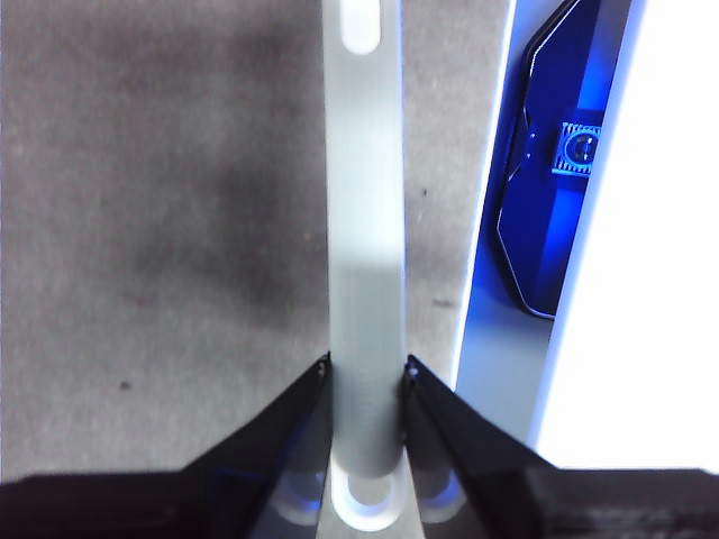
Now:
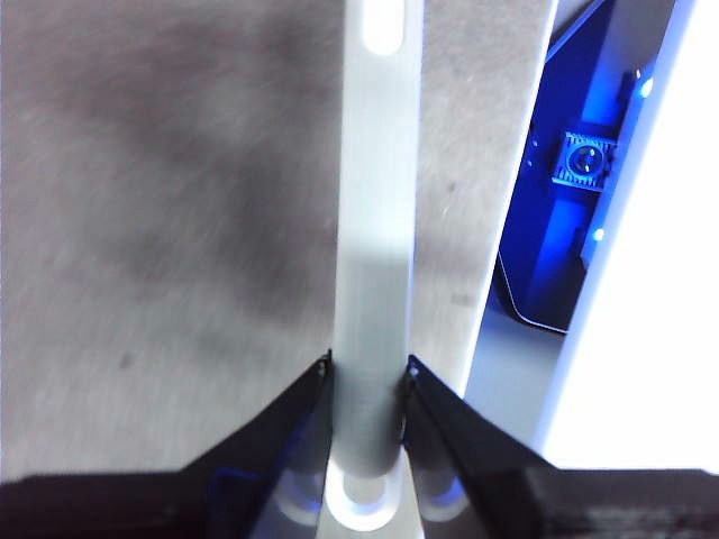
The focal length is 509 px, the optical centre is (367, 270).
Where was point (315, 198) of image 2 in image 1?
[294, 212]
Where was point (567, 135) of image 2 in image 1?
[564, 124]
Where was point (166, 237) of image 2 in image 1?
[154, 261]
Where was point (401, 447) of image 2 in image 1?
moved
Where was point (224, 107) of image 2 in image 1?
[199, 131]
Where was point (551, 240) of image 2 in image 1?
[555, 232]
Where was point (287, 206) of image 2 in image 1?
[267, 222]
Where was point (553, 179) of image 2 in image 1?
[552, 169]
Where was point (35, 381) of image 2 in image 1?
[41, 409]
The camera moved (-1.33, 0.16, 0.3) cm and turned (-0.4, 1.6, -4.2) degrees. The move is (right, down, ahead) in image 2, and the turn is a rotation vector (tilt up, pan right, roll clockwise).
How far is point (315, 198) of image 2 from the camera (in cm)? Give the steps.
Same point in image 1: (294, 212)
Lens distortion: small
With the camera's turn undone = (294, 212) rotated by (0.4, -1.6, 4.2) degrees = (284, 202)
Shift in x = 284 - 315 = -31 px
Pixels from centre = 284 - 367 = -83 px
Depth = (focal length * move right - pixels from centre * move ahead) / shift = (509 * (-1.33) - (-83) * 0.3) / (-31) = (-676.97 - (-24.9)) / (-31) = -652.07 / (-31) = 21.0 cm
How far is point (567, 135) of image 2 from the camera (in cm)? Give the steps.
Same point in image 1: (564, 124)
Lens distortion: small
With the camera's turn undone = (564, 124) rotated by (0.4, -1.6, 4.2) degrees = (558, 136)
Shift in x = 558 - 567 = -9 px, too small to triangulate
Depth ≈ 77.0 cm
